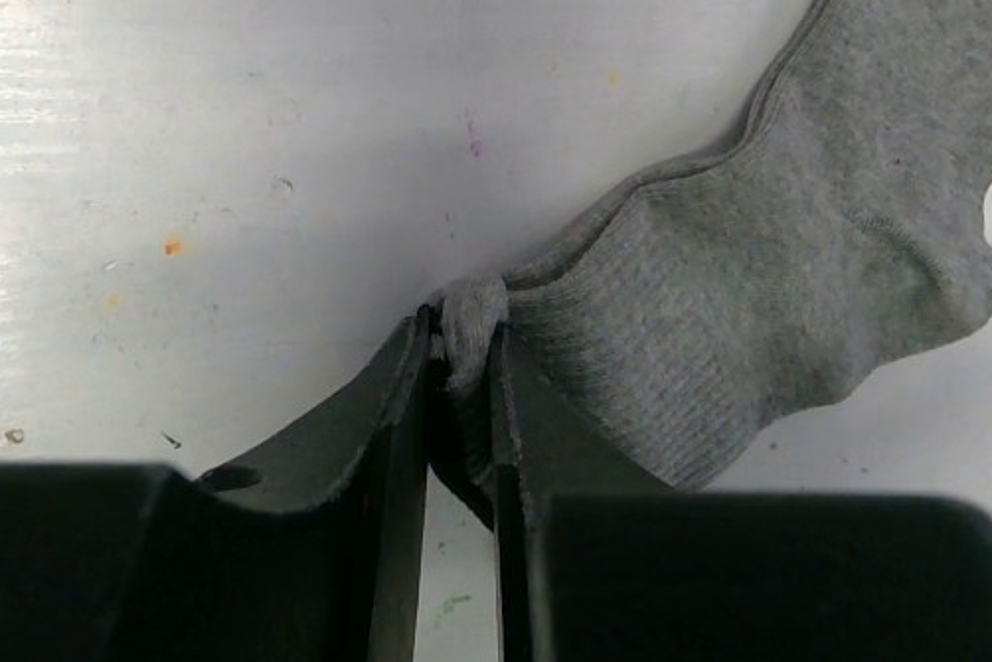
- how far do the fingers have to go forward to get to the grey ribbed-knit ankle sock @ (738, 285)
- About 1.1 inches
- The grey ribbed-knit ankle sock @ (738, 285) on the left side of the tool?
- No
